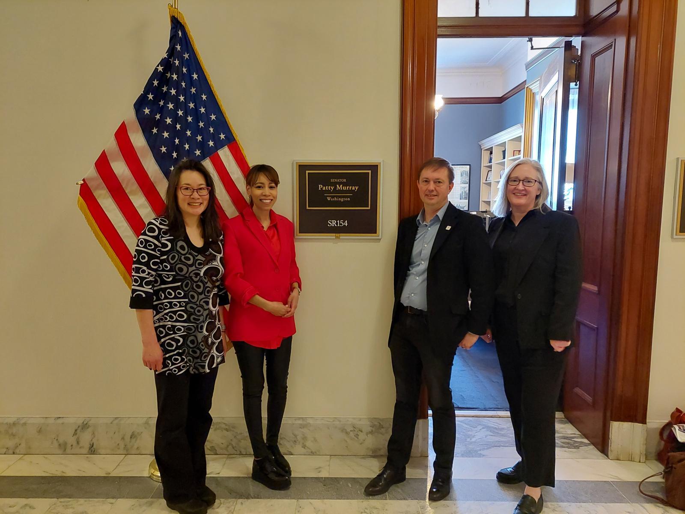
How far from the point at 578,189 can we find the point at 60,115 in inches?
123

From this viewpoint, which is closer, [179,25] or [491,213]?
[179,25]

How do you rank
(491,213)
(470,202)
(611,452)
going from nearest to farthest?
(611,452)
(491,213)
(470,202)

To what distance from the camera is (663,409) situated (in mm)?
2459

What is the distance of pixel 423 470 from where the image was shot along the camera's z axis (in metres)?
2.38

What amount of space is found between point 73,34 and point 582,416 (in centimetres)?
375

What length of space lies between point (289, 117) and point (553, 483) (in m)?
2.27

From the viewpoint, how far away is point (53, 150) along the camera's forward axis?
2.39 metres

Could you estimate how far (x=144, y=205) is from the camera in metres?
2.14

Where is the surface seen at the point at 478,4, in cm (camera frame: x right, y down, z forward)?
(82, -152, 259)

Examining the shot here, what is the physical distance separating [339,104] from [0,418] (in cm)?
269

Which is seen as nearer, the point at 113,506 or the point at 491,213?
the point at 113,506

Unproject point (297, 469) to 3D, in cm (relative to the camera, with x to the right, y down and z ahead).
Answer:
(-25, 118, 239)

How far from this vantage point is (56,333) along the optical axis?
249 centimetres

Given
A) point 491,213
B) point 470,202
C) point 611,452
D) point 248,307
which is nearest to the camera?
point 248,307

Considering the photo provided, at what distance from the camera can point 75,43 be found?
2.33 meters

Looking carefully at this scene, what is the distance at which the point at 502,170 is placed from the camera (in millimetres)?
6723

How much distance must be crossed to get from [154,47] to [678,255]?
10.1 feet

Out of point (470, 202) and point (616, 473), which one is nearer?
point (616, 473)

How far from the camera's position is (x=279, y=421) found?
2.27 m

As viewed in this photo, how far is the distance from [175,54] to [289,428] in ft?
6.87

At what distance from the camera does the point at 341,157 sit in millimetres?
2391

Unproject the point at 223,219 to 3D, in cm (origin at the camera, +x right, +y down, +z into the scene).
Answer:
(-62, -20, 224)
